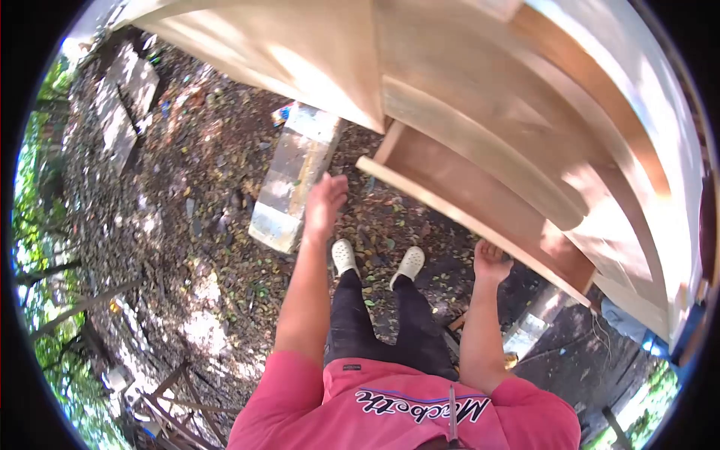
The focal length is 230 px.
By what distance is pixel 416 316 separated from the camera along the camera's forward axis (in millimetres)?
689

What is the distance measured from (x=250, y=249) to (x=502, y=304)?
62.04 inches

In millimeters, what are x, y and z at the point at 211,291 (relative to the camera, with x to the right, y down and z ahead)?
(-1085, 452, 1315)

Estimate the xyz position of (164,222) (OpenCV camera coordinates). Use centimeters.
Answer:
(-151.9, -3.6, 124.0)

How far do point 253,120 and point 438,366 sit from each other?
1439 mm

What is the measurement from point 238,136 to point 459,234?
139.7 centimetres

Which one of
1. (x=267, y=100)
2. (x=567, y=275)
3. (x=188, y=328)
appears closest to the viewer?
(x=567, y=275)

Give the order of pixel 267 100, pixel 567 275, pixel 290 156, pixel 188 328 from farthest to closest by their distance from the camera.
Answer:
1. pixel 188 328
2. pixel 267 100
3. pixel 290 156
4. pixel 567 275

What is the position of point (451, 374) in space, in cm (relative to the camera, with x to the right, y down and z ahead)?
(23.1, 40.0, 50.1)

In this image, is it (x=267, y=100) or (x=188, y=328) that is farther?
(x=188, y=328)

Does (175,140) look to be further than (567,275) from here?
Yes

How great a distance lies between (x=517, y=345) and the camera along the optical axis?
2.744 ft

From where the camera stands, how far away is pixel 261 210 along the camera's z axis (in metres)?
0.835

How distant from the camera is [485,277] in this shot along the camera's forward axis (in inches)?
19.50

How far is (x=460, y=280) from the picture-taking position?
4.073 feet

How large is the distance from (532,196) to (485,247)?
279 millimetres

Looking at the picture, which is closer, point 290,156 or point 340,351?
point 340,351

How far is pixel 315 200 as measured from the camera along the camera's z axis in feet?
1.519

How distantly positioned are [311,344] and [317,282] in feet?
0.398

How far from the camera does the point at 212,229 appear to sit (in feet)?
4.049

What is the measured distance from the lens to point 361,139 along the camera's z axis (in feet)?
3.559

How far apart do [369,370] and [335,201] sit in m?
0.432

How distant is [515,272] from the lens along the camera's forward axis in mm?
1198
